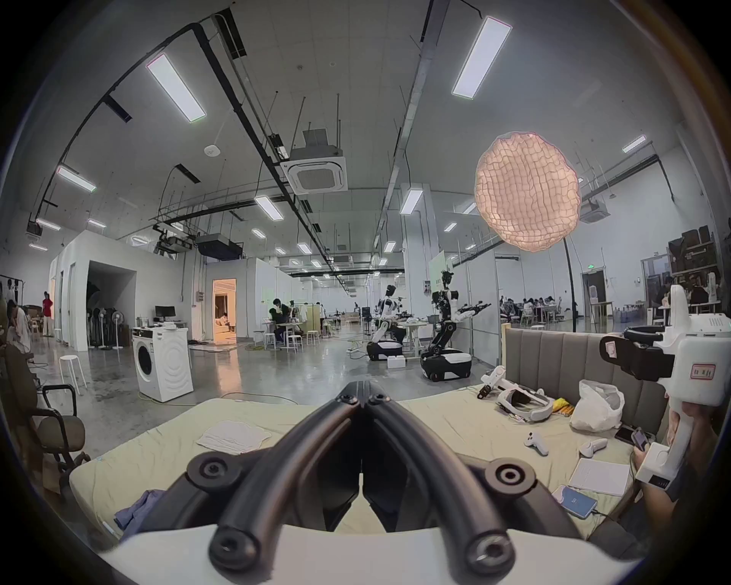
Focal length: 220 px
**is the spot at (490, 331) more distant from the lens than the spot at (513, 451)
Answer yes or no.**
yes

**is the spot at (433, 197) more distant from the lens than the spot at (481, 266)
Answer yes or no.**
yes

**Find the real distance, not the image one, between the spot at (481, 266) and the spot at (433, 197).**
They're about 495 cm apart.

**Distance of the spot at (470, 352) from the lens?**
Approximately 362 cm.

